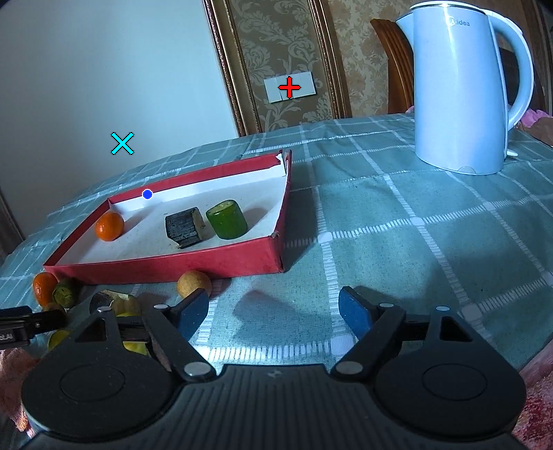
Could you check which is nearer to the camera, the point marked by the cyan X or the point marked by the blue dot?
The point marked by the blue dot, it seems.
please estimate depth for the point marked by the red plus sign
Maybe 79.6 centimetres.
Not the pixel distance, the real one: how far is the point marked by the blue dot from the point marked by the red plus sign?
roughly 65.7 centimetres
